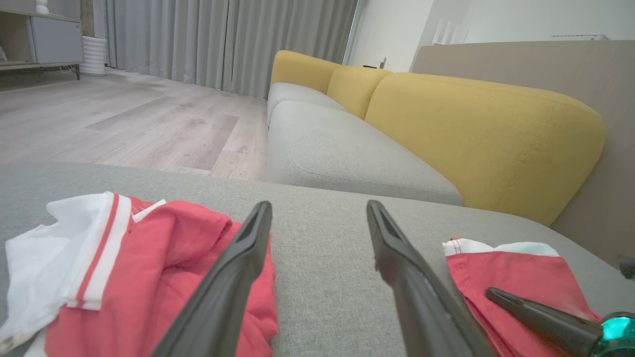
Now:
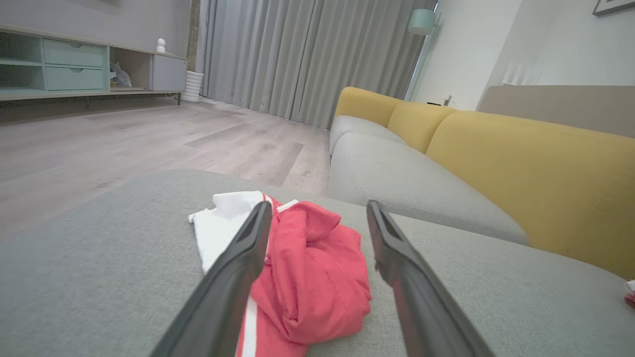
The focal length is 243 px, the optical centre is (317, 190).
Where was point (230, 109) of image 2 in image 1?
[147, 81]
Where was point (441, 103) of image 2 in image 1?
[377, 66]
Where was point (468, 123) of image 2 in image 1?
[402, 85]
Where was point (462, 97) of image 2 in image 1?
[396, 59]
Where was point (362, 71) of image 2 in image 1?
[296, 33]
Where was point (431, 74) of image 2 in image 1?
[366, 35]
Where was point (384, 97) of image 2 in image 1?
[321, 62]
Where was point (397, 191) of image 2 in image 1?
[333, 162]
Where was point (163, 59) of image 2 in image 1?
[47, 22]
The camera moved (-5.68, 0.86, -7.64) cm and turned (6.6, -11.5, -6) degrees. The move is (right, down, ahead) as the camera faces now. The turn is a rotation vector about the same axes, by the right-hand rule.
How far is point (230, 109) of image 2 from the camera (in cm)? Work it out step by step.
Match in image 1: (147, 81)
Lens distortion: small
Without the rotation = (147, 81) rotated by (-6.6, 11.5, 6) degrees = (226, 110)
Disparity in x = 226 - 230 = -4 px, too small to triangulate
Estimated depth: about 315.1 cm
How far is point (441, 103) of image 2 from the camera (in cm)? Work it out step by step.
Match in image 1: (377, 66)
Lens distortion: small
Without the rotation = (377, 66) rotated by (-6.6, 11.5, 6) degrees = (440, 101)
Disparity in y = 101 - 103 = -2 px, too small to triangulate
Estimated depth: about 228.7 cm
